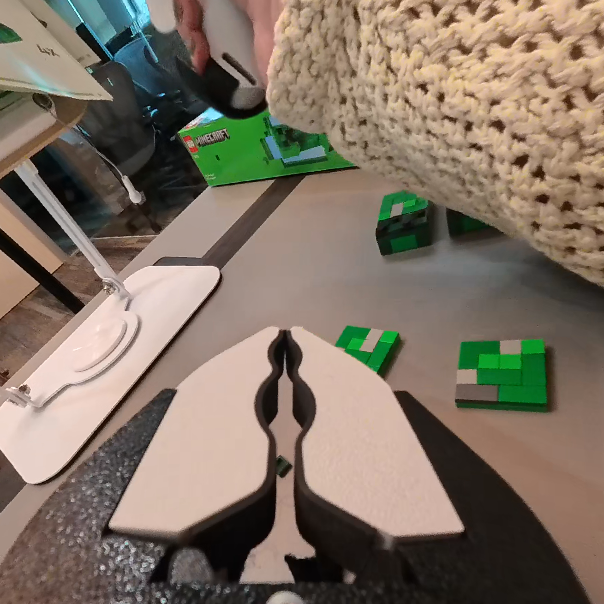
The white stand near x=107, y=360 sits 30.1 centimeters from the camera.
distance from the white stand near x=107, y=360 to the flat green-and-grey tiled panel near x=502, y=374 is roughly 28.8 centimeters
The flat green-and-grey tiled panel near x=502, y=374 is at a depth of 15.7 centimeters.
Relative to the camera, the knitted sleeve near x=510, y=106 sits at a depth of 13.0 centimeters.
